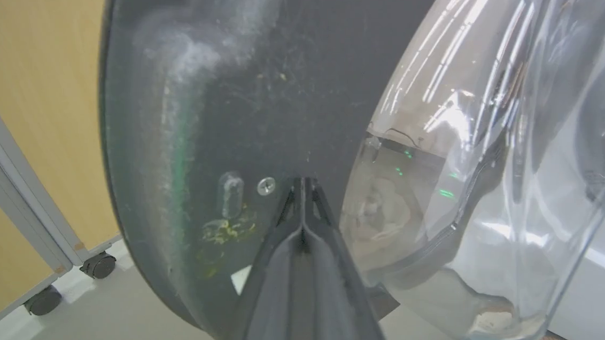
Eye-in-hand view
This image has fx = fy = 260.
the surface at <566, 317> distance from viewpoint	0.459 meters
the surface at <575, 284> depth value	0.424 meters
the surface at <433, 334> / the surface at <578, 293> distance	0.274 meters
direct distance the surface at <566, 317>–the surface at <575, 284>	0.092 meters
